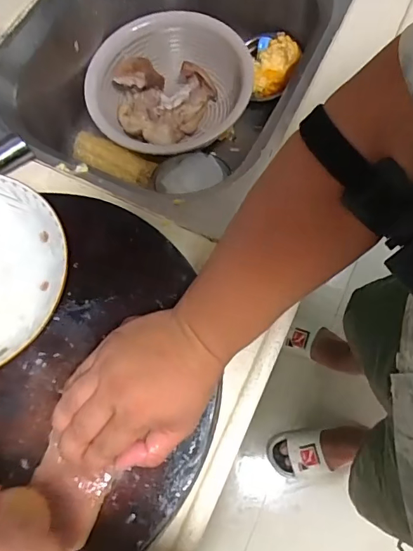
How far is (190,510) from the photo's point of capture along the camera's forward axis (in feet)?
1.33

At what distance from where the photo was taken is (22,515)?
288mm

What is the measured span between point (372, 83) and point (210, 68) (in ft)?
1.93

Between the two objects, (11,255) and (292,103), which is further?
(292,103)

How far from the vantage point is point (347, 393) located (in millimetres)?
1230

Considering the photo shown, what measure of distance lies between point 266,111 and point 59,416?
0.59 metres

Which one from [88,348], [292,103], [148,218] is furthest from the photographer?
[292,103]

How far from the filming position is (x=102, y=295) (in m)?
0.44

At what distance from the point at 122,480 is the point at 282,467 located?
86.3cm

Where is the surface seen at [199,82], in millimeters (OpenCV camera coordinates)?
(-11, -344, 751)

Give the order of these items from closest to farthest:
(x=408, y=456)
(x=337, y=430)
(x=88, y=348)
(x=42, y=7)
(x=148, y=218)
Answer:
1. (x=408, y=456)
2. (x=88, y=348)
3. (x=148, y=218)
4. (x=42, y=7)
5. (x=337, y=430)

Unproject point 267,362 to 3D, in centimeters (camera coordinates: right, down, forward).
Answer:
(6.4, 8.8, 44.5)

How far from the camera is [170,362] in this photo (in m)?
0.33

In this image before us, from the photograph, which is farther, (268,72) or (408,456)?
(268,72)

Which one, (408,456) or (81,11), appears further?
(81,11)

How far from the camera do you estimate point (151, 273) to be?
43.5cm

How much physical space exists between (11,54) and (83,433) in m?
0.52

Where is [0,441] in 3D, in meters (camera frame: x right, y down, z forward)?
(-0.178, 0.143, 0.401)

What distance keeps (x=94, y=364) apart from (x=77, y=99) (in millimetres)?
490

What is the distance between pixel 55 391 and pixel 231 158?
499 mm

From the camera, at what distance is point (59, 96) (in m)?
0.65

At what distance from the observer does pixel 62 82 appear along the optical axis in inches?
25.90

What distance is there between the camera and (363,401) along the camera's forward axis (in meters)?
1.22
